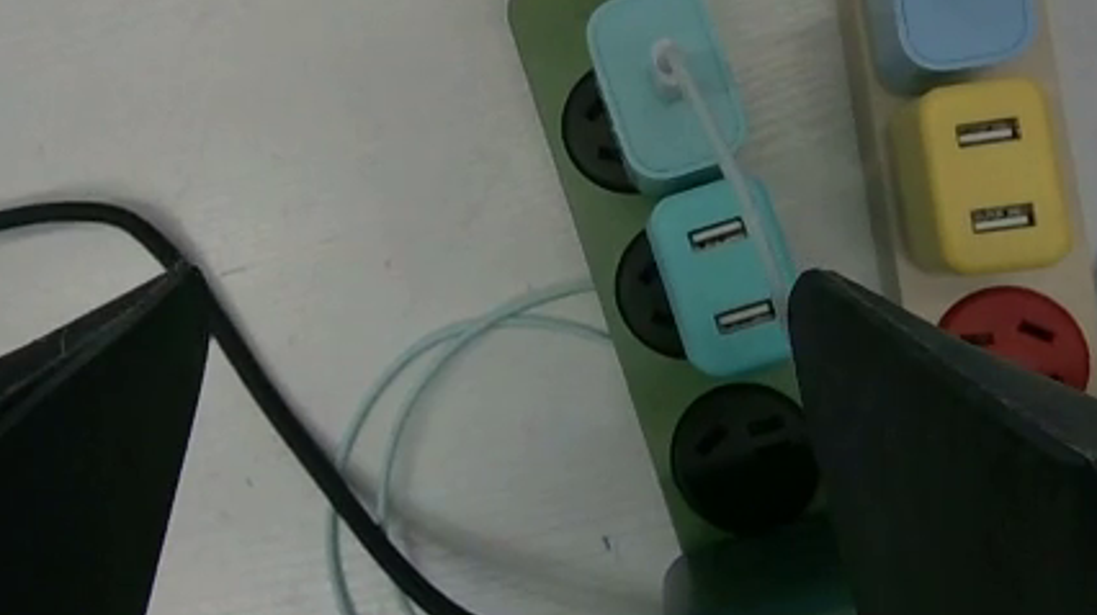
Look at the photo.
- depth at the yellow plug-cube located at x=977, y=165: 208 mm
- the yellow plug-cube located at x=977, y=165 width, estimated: 33 mm
